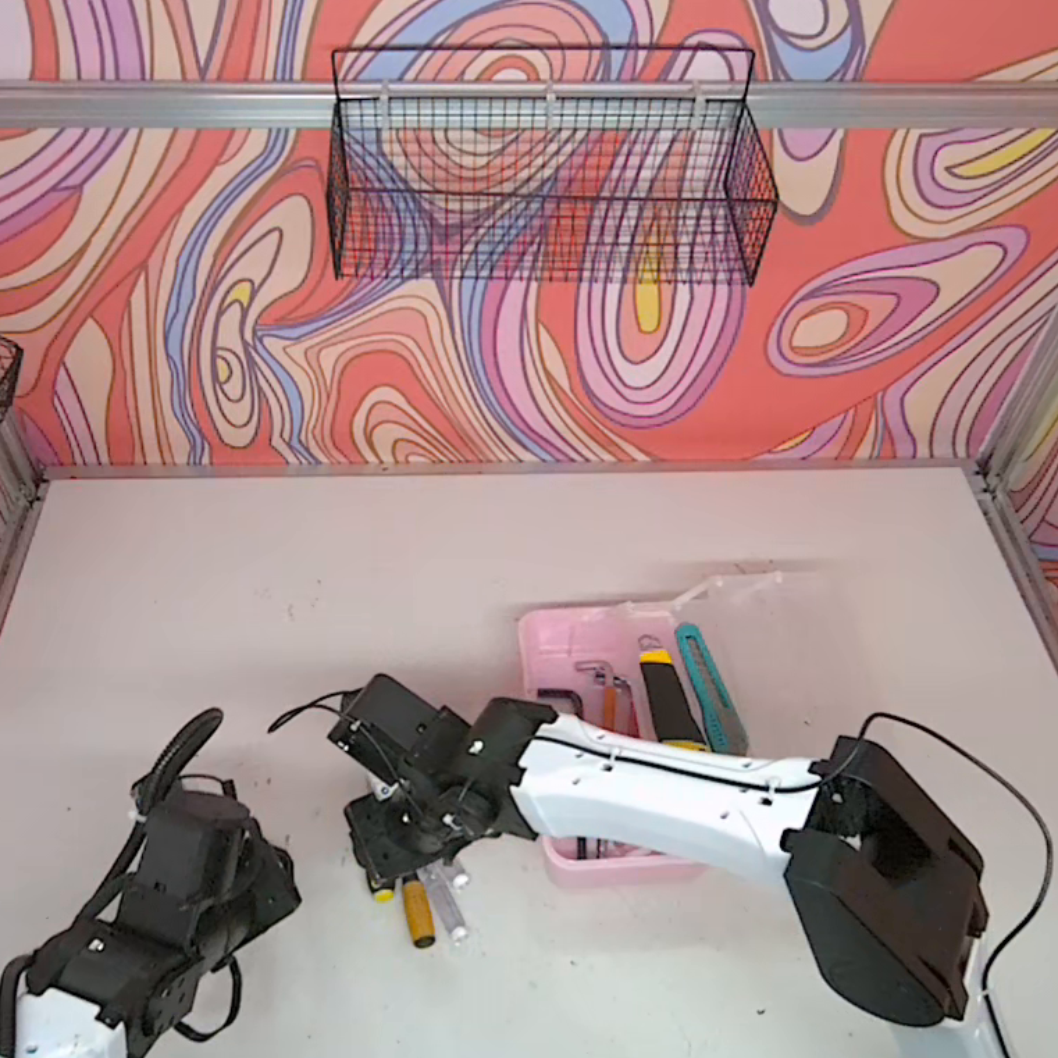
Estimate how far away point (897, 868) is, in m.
0.54
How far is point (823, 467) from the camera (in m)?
1.28
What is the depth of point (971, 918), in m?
0.53
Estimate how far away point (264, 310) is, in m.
1.12
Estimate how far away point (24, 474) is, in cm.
124.4
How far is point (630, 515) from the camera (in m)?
1.27
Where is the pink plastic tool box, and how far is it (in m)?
(601, 665), 1.030 m
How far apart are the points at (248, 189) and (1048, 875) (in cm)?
88.9
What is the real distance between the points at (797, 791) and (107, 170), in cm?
85.7
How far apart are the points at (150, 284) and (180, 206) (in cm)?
10.4
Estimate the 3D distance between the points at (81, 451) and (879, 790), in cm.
104.2
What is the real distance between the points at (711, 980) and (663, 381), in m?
0.66
